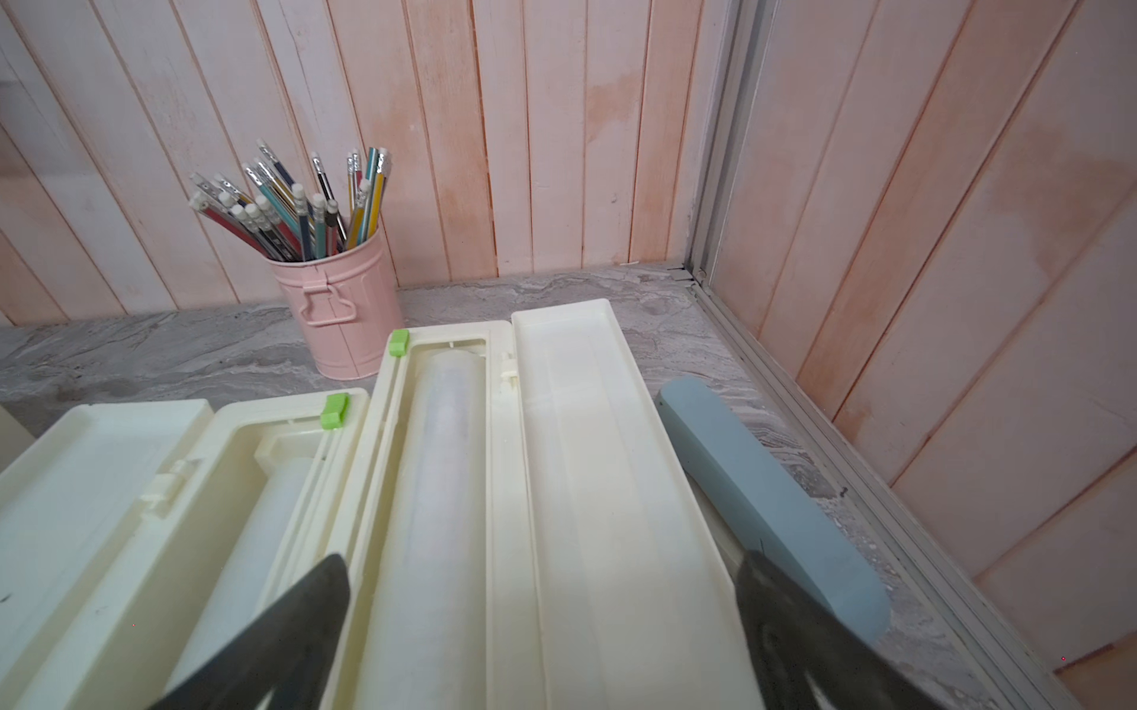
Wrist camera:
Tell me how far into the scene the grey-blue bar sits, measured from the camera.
21.7 cm.

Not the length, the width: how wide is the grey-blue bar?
4.5 cm.

